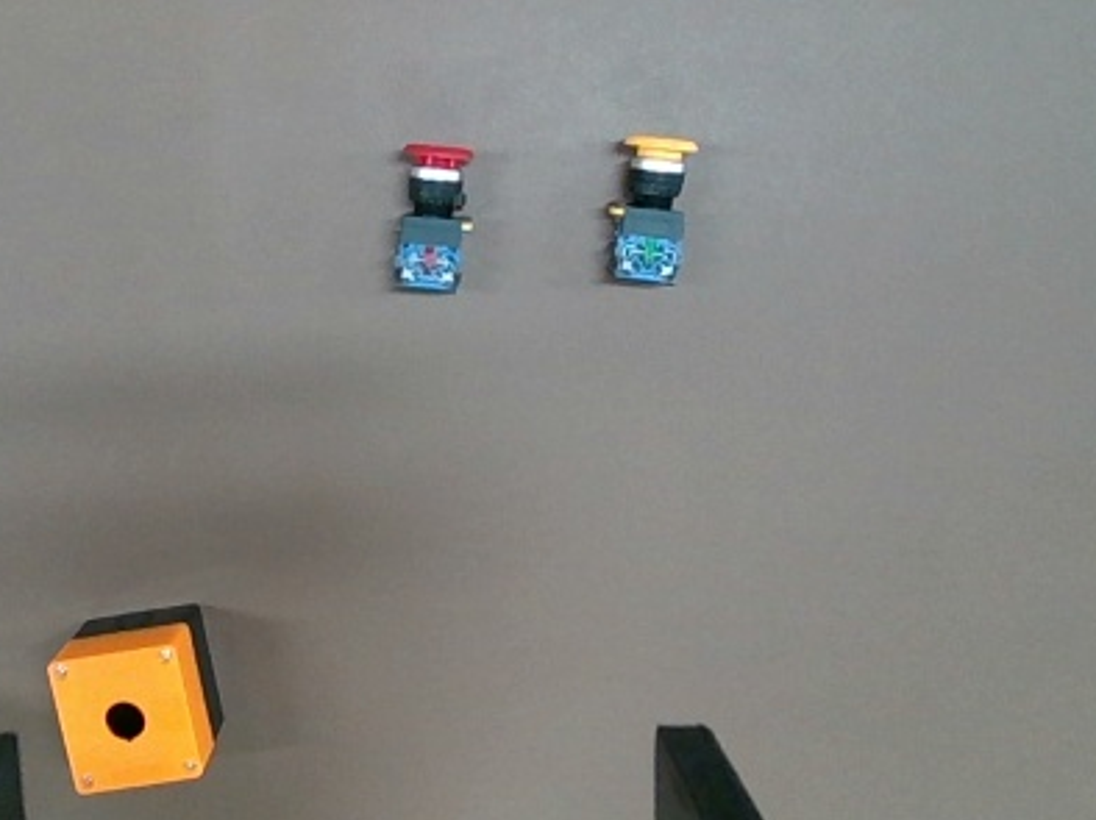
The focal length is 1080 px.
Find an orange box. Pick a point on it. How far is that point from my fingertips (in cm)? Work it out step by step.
Where the fingertips would meet: at (339, 749), depth ≈ 16.4 cm
Orange box: at (134, 687), depth ≈ 57.8 cm
Ahead = object depth − fingertip depth = 57.8 − 16.4 = 41.4 cm
Right of the fingertips ≈ -13.7 cm
Down from the fingertips ≈ 11.8 cm
Distance = √(ahead² + right² + down²) = √(41.4² + (-13.7)² + 11.8²) = 45.2 cm
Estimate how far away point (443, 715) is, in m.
0.643
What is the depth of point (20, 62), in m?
0.593
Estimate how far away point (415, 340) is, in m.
0.610
